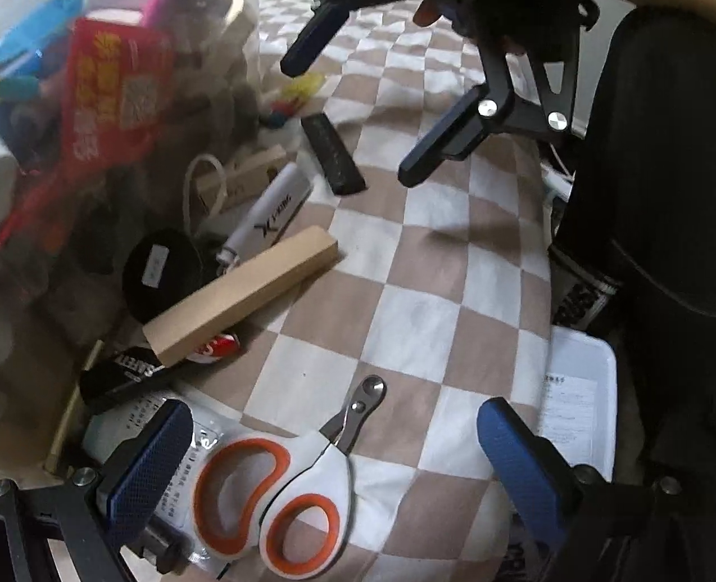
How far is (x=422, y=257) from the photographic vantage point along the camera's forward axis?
0.602 feet

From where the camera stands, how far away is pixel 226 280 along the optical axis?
15.3 cm

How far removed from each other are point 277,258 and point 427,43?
334 mm

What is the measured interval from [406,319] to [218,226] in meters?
0.116

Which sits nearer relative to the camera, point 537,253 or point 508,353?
point 508,353

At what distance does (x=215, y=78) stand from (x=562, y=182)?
526 millimetres

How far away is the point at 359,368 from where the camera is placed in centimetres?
15.2

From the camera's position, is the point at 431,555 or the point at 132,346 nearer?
the point at 431,555

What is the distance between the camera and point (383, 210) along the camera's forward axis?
197 mm

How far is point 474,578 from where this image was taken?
0.362 ft

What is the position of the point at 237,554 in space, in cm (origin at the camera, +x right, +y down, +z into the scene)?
(-4.8, 11.0, 10.6)

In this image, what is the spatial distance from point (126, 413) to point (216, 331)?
0.063 metres

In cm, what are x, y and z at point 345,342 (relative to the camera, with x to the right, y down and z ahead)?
(-0.6, 2.4, 15.7)

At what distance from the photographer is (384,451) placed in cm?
13.6

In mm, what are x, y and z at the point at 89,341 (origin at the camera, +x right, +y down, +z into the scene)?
(-140, 26, 140)

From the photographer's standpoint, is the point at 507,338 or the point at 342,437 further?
the point at 507,338

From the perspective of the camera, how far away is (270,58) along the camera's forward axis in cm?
29.6

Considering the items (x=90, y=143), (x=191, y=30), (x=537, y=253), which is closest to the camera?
(x=90, y=143)

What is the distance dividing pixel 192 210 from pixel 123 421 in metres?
0.124

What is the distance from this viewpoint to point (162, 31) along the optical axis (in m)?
0.109

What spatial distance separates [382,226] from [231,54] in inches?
5.91

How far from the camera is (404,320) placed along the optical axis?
0.165 meters

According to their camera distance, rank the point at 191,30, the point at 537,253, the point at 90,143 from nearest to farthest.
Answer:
the point at 90,143 < the point at 191,30 < the point at 537,253
